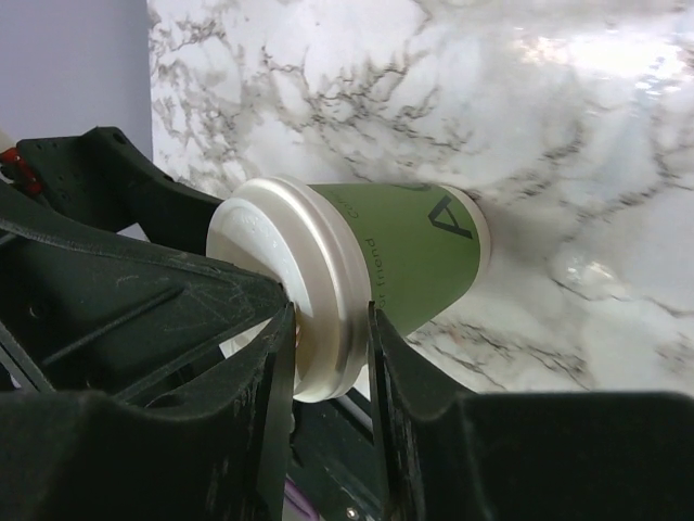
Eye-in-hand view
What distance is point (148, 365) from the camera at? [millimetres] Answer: 151 mm.
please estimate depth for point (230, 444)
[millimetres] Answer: 61 mm.
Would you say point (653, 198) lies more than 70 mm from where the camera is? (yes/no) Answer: Yes.
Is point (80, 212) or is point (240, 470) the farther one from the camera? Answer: Point (80, 212).
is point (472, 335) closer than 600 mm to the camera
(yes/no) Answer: Yes.
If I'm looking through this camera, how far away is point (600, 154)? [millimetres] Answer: 173 mm.
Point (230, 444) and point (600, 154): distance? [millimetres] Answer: 178 mm.
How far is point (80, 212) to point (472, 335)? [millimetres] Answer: 206 mm.
